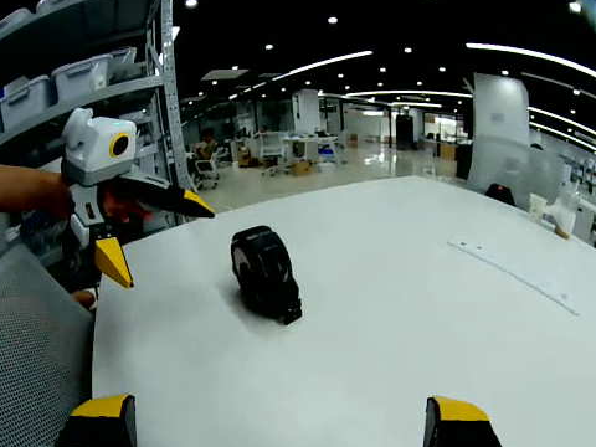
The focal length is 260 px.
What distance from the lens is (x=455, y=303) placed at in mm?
276

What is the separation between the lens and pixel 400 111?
5.35 meters

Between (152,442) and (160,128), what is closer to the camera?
(152,442)

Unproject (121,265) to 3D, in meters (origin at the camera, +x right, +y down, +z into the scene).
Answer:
(-0.145, 0.028, 0.179)

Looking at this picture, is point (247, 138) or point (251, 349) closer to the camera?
point (251, 349)

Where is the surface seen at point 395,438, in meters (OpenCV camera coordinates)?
(0.076, 0.151, 0.134)

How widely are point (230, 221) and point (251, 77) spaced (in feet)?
18.25

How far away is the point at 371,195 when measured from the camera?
0.73m

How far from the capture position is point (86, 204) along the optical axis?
195 mm

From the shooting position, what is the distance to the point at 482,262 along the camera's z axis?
368 millimetres

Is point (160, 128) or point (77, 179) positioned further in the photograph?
point (160, 128)

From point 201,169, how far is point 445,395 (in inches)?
182.39

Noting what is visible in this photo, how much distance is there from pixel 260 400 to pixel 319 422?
5.2cm

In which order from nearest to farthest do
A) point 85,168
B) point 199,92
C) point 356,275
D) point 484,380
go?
point 484,380
point 85,168
point 356,275
point 199,92

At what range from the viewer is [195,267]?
0.39 metres

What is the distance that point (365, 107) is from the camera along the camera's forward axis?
17.980 feet

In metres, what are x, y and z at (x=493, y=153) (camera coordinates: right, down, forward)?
(0.850, -0.352, 0.894)

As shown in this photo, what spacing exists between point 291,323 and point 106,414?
216 mm

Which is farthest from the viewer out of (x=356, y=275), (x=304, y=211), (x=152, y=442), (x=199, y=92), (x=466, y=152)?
(x=199, y=92)

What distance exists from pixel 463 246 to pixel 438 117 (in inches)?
234.14

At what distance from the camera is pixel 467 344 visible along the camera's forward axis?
21.3 cm

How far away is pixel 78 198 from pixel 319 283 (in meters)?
0.30

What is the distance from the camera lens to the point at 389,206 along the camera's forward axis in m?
0.63
